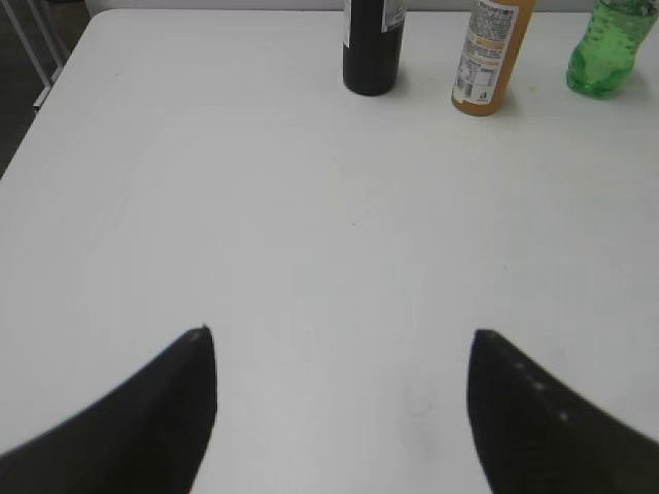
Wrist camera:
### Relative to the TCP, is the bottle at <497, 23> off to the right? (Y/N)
Y

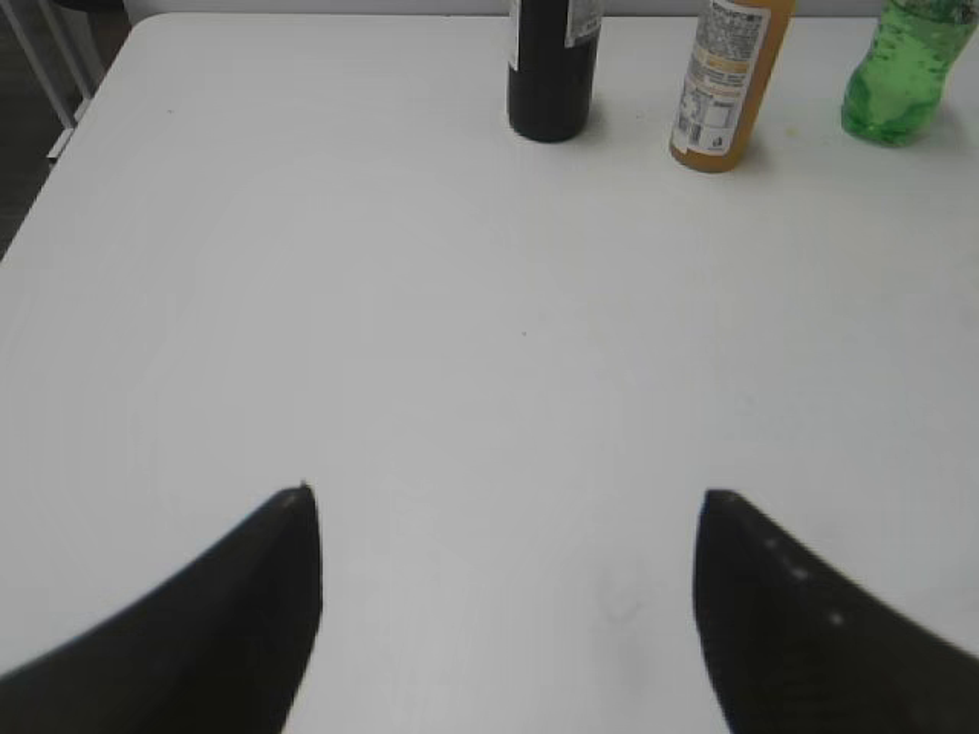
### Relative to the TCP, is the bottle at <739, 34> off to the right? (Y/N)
Y

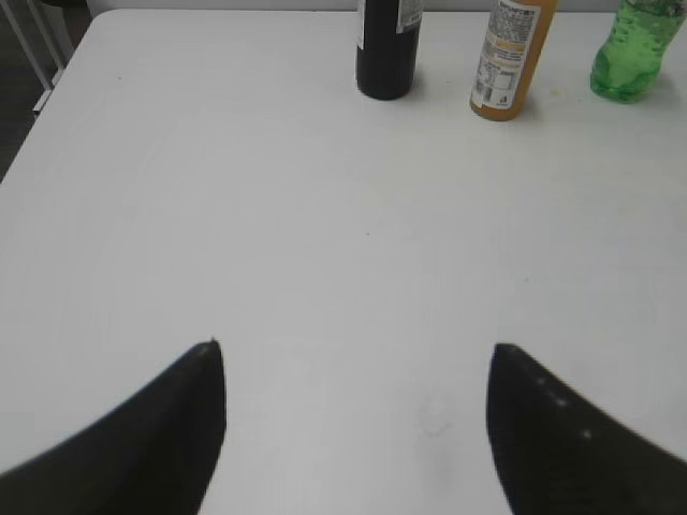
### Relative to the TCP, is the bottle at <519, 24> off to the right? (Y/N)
Y

